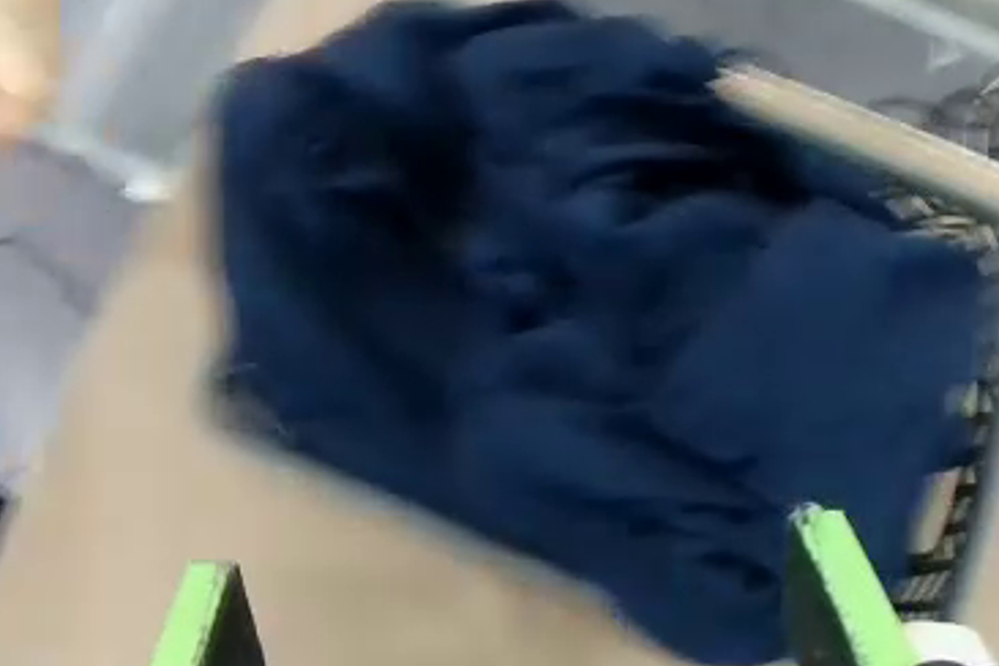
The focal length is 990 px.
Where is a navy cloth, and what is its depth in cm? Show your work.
Position in the image: (560, 301)
Edges: (462, 526), (711, 55)
Apparent span = √((711 − 462)² + (526 − 55)²) = 533 px
Actual span ≈ 20.3 cm
Distance = focal length × actual span / apparent span = 990 × 20.3 / 533 = 37.7 cm
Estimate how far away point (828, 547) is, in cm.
12.9
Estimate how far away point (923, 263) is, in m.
0.296
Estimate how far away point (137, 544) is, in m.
0.452
